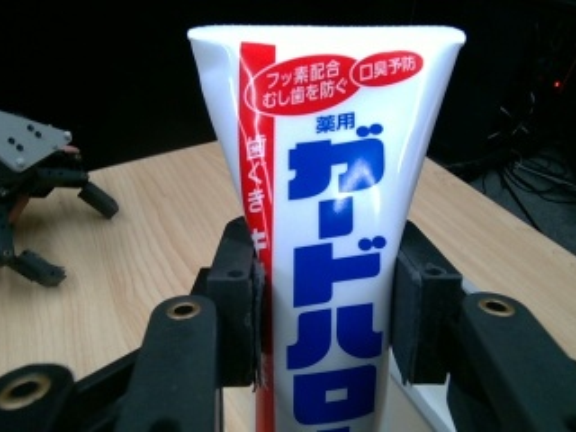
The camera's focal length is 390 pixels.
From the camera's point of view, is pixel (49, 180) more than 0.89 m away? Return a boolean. false
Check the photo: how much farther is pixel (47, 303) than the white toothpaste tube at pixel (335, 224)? roughly 0.251 m
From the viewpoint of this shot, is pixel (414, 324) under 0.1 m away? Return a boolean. true
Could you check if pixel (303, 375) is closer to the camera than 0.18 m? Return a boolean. true
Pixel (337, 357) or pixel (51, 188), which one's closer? pixel (337, 357)
